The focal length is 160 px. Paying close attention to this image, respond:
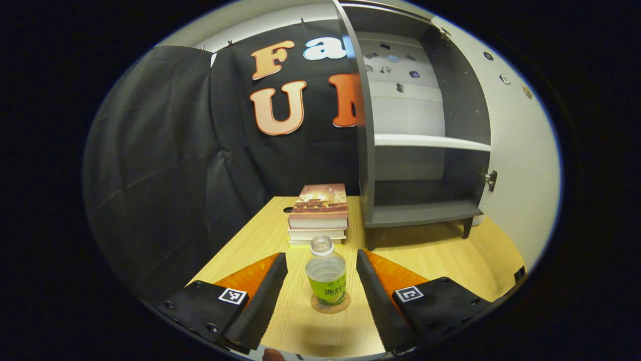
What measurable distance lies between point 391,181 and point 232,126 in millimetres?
927

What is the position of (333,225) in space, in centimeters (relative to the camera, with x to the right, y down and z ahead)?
(4.0, 13.6, 42.0)

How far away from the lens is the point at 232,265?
1.202ft

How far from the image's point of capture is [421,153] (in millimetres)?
505

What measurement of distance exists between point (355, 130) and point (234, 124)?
0.713 meters

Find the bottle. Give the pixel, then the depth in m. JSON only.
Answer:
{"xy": [326, 273], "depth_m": 0.174}

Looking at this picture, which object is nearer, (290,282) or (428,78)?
(290,282)

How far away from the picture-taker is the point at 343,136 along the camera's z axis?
0.735 metres

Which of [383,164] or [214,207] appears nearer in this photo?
[383,164]

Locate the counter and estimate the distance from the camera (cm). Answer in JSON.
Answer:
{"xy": [440, 255], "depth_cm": 30.9}

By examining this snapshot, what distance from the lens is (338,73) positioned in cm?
61.6

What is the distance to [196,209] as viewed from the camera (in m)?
0.648

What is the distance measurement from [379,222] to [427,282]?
0.915 feet

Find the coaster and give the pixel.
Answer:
[332,309]

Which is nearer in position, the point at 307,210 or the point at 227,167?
the point at 307,210

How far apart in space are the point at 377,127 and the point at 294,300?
0.669 metres

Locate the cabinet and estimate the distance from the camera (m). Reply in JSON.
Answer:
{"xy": [425, 150], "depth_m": 0.496}

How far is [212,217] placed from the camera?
29.11 inches

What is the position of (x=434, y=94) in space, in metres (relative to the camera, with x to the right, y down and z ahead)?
(0.476, -0.408, 0.433)

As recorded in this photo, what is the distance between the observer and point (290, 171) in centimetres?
87.8

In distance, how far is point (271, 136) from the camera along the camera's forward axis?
824 millimetres
